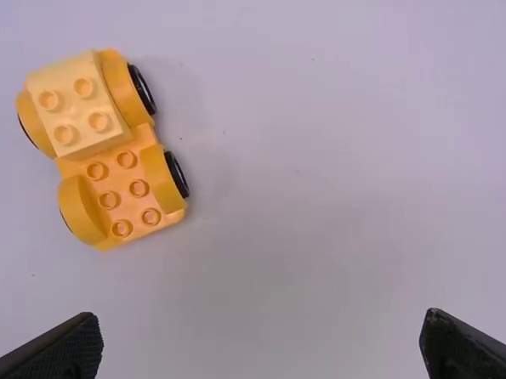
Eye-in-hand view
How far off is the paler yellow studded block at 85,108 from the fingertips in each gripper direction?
left: 7.7 cm, up: 4.9 cm, forward: 8.0 cm
